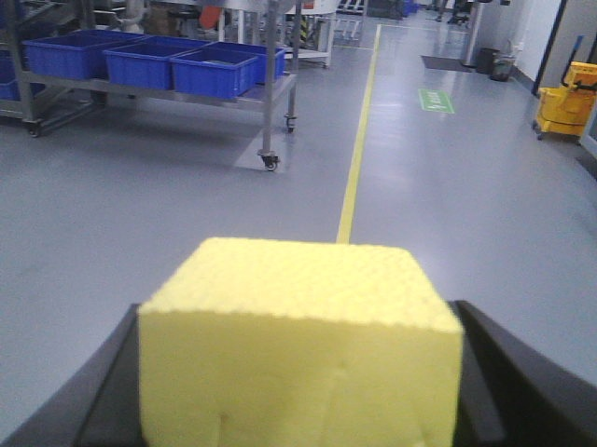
Is the yellow foam block at x=298, y=345 nearer than 0.2 meters to the camera or not? (Y/N)
Answer: Y
Tell me the distance between the camera and point x=169, y=176.
Answer: 2.47 meters
What's the camera's distance to point x=62, y=47?
Answer: 2.31 meters
I want to know how far point x=333, y=233 is from the camera.
Answer: 2.08 meters
